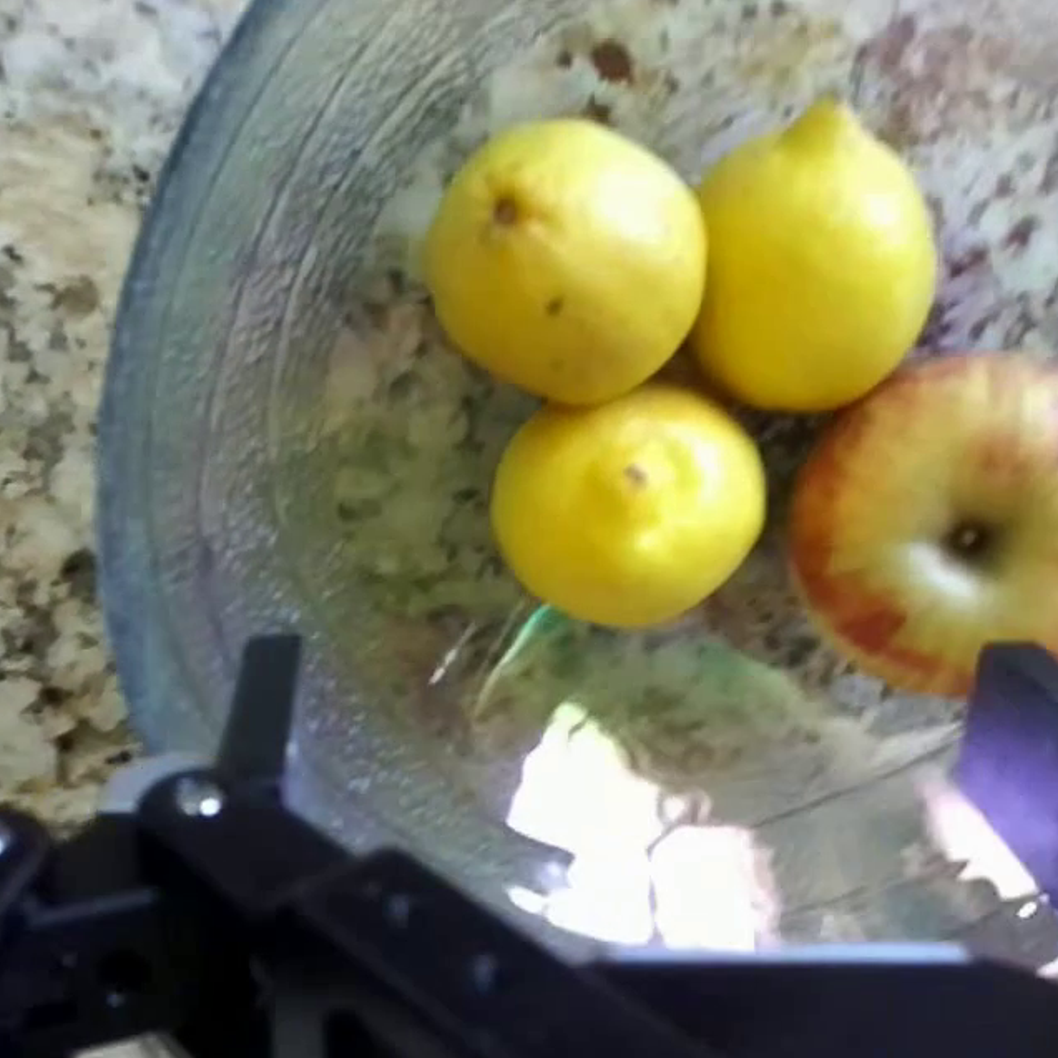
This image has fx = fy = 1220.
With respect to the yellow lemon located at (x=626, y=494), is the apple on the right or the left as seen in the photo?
right
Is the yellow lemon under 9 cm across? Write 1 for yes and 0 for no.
1
